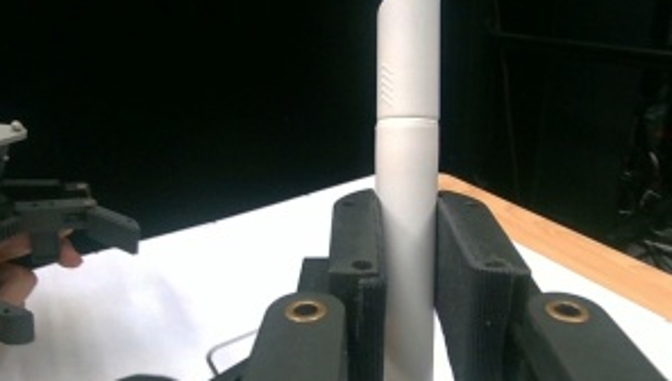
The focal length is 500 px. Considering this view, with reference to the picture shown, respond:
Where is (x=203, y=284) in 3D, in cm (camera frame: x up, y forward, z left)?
(-8.9, 46.9, 12.5)

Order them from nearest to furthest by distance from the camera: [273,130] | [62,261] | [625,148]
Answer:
[62,261], [273,130], [625,148]

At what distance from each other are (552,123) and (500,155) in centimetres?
19.1

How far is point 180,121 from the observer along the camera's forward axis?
92.3 centimetres

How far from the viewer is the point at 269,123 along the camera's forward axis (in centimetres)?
103.2

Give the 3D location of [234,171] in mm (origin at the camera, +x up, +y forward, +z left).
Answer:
(39, 1010, 204)

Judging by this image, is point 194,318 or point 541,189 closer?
point 194,318

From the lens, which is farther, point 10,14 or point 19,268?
point 10,14

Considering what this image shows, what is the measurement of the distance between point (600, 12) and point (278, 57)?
0.92 metres

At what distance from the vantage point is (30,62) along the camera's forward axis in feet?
2.52

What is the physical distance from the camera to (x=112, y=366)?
0.37 m

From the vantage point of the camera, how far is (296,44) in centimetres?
103.5

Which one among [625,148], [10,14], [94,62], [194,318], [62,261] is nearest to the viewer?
[62,261]

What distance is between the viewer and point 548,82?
1.45 metres

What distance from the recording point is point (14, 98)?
77.0 centimetres

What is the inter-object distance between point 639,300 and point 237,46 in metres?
0.79

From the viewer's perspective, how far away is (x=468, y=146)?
1.52m

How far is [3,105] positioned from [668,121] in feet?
6.64

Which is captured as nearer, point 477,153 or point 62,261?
point 62,261

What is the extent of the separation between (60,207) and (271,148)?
711 millimetres

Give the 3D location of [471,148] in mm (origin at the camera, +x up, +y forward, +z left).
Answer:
(131, 1537, -424)

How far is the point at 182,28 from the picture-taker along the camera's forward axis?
35.15 inches

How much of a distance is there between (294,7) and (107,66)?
383 mm
